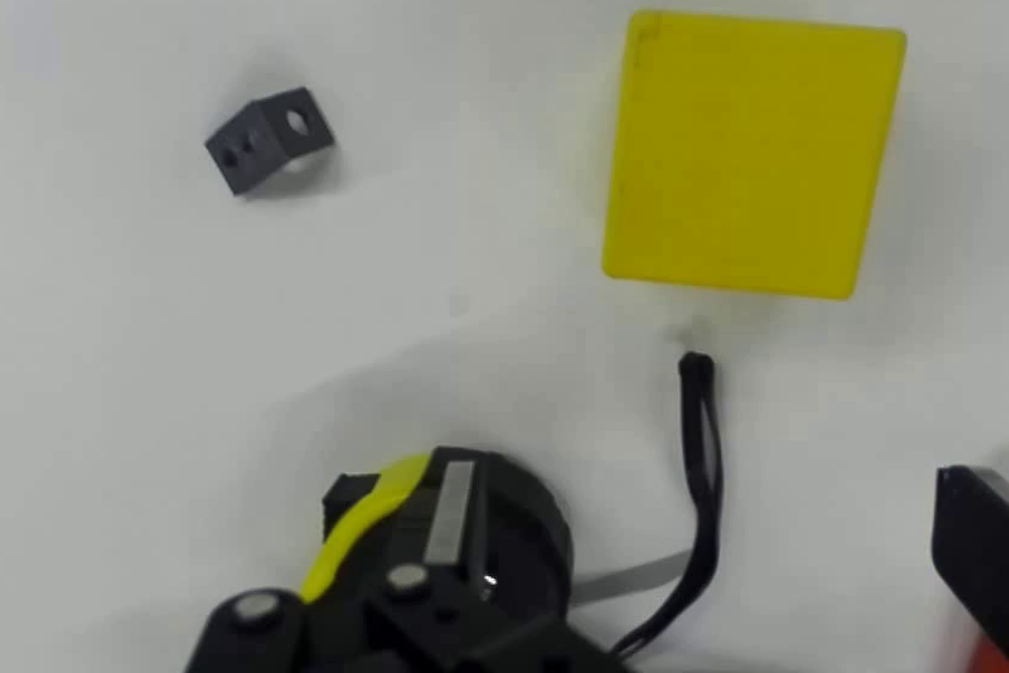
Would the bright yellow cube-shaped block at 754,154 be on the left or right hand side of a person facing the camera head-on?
left
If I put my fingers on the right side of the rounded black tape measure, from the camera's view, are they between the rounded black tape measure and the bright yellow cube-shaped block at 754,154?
yes
